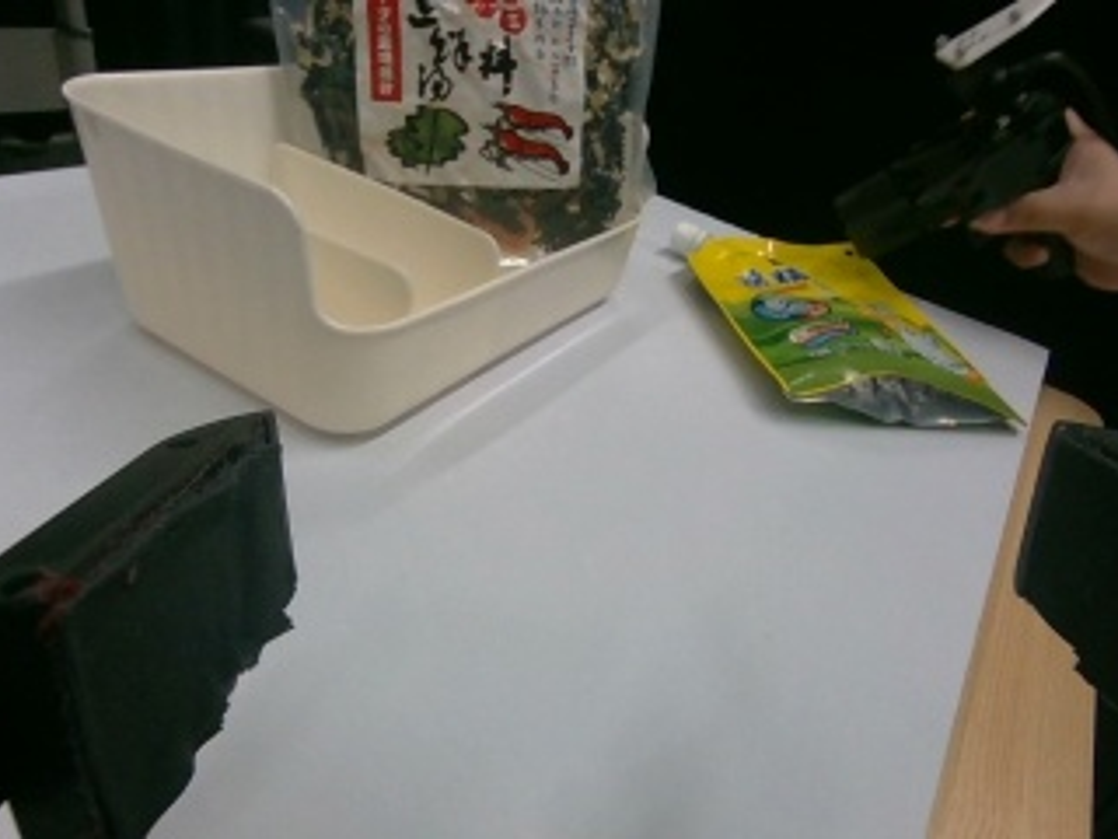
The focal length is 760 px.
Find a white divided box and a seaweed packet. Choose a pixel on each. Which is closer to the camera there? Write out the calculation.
White divided box: pixel (291, 316), depth ≈ 24.2 cm
Seaweed packet: pixel (473, 96), depth ≈ 33.0 cm
Depths: 24.2 < 33.0
Closer to the camera: white divided box
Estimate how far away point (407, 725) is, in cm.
19.1
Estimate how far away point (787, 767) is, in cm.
20.3
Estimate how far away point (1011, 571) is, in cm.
29.8
